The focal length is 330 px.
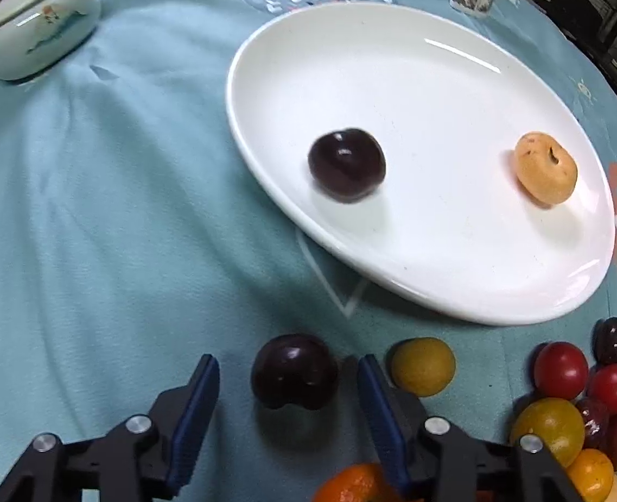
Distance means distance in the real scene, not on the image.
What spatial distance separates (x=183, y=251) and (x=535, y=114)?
0.878 feet

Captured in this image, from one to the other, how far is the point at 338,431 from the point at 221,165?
0.136 metres

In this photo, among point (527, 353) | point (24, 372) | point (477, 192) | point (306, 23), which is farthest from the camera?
point (306, 23)

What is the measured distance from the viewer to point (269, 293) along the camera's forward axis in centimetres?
14.0

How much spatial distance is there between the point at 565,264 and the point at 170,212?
0.214 m

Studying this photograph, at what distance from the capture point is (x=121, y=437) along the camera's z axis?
0.214ft

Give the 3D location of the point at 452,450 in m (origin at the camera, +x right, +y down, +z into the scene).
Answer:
(0.035, 0.046, 0.063)

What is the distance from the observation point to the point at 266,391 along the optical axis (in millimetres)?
112

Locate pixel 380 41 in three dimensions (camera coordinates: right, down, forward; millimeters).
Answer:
(57, -162, 216)

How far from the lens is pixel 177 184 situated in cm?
15.7

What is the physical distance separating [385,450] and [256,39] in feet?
0.691

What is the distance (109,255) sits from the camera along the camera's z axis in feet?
0.460

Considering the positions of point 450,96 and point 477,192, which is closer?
point 477,192

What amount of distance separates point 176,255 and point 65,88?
0.194m

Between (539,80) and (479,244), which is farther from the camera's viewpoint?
(539,80)

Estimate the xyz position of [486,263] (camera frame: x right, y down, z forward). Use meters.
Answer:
(0.090, 0.005, 0.152)

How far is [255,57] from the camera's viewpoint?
0.169m

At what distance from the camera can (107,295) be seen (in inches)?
5.19

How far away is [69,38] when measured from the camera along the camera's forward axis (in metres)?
0.203

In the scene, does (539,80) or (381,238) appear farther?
(539,80)

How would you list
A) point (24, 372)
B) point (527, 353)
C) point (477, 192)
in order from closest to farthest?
point (24, 372), point (527, 353), point (477, 192)

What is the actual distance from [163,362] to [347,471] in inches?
3.35

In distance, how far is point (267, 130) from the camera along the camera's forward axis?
0.158m
